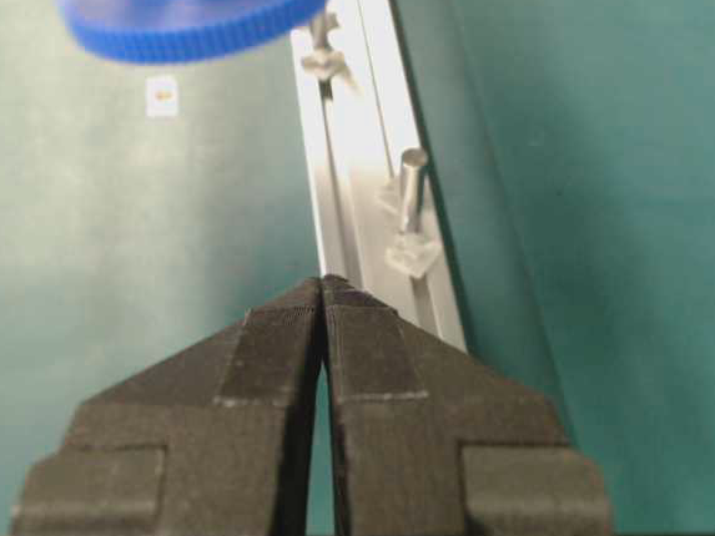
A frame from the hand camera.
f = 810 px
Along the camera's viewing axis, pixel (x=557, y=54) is 0.48 meters out.
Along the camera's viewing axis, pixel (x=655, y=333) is 0.39 meters out.
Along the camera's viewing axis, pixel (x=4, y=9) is 0.52 meters out.
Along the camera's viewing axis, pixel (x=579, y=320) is 0.39 meters out.
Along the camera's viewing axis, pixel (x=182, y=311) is 0.40 meters out.
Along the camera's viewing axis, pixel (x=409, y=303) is 0.37 meters out.
